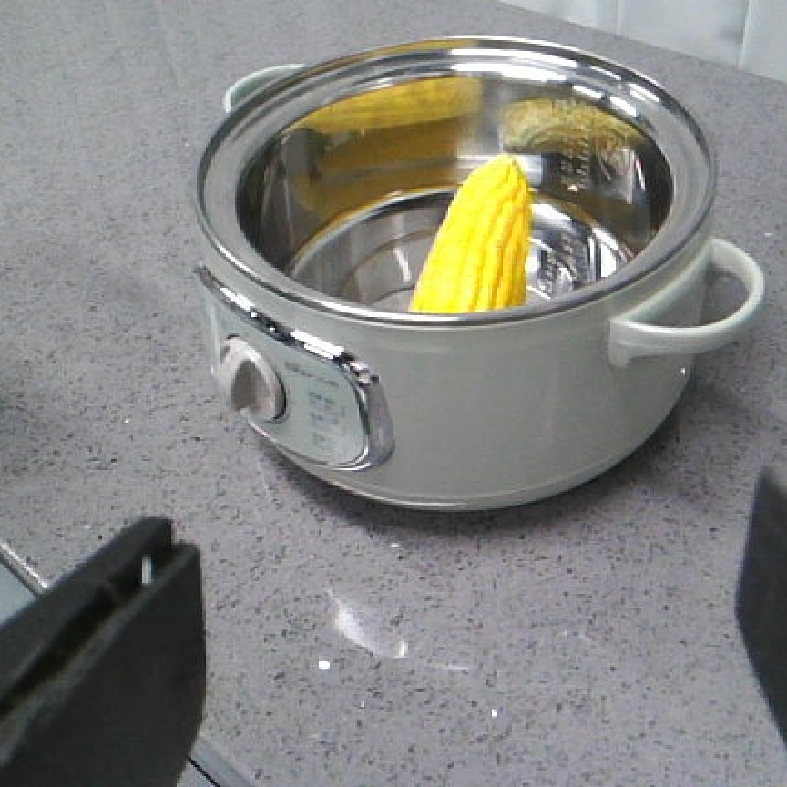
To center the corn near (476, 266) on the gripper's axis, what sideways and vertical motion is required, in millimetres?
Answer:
8 millimeters to the right, 49 millimeters down
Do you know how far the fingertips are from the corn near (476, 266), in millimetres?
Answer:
About 308 millimeters
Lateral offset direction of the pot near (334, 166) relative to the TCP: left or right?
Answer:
Left
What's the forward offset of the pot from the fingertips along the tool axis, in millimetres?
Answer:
About 394 millimeters
